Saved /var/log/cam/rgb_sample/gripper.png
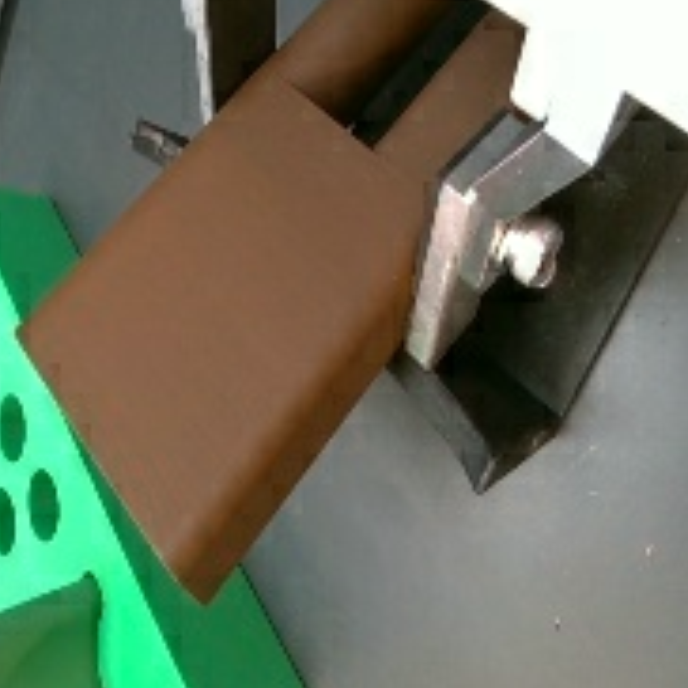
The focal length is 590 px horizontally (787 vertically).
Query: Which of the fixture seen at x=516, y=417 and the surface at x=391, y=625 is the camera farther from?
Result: the surface at x=391, y=625
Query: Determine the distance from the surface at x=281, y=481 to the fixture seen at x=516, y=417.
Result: around 62 mm
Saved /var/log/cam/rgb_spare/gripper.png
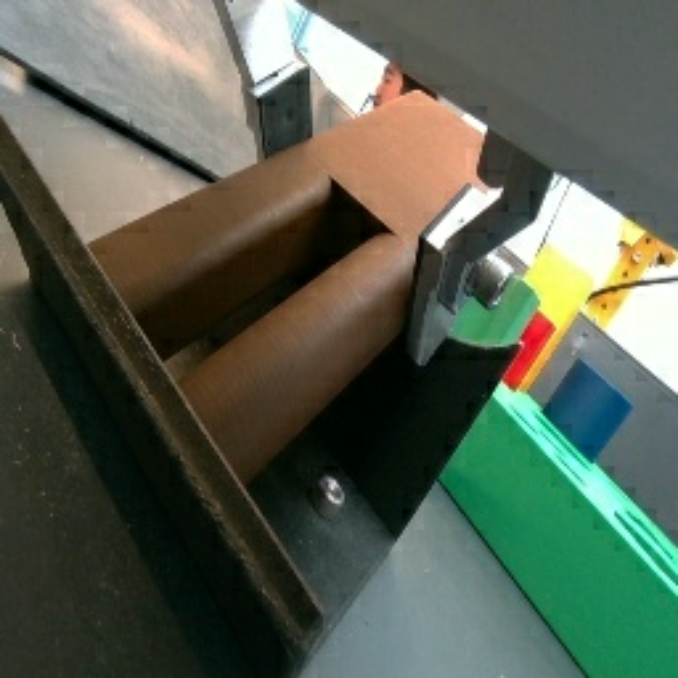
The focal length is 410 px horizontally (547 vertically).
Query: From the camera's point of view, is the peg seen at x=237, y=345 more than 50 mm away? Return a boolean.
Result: true
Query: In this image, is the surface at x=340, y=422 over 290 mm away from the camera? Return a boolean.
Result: false
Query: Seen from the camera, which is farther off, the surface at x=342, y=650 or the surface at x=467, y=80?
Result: the surface at x=342, y=650
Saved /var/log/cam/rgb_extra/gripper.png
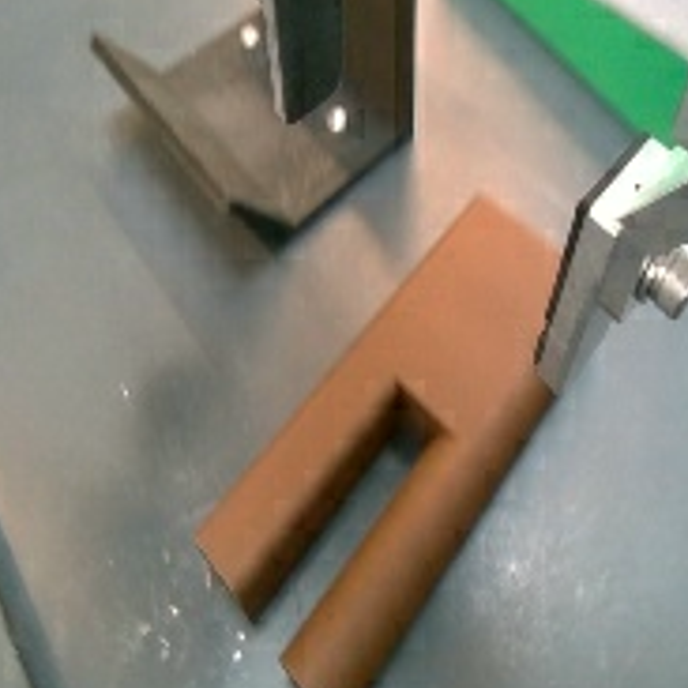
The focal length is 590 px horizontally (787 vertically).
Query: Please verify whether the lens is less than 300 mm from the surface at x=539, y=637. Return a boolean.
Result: true
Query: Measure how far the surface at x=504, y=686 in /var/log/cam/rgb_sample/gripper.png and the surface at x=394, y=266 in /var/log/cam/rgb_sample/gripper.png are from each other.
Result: around 114 mm
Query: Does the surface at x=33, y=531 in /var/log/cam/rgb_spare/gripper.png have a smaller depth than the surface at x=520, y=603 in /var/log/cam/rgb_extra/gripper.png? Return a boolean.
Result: true
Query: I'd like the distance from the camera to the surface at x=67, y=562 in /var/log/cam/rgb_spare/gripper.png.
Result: around 80 mm
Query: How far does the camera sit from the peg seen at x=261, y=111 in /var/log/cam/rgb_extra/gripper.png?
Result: around 302 mm
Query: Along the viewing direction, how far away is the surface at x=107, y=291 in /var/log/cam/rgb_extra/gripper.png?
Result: around 266 mm
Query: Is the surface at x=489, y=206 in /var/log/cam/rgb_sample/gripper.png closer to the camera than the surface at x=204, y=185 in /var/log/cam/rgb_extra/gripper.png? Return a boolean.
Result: true
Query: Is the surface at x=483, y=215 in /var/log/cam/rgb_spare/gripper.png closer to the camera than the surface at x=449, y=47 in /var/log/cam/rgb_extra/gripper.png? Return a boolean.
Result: true
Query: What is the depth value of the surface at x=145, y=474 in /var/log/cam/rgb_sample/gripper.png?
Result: around 105 mm
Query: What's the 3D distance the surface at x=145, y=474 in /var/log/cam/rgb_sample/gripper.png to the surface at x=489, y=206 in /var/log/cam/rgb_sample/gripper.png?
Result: around 75 mm
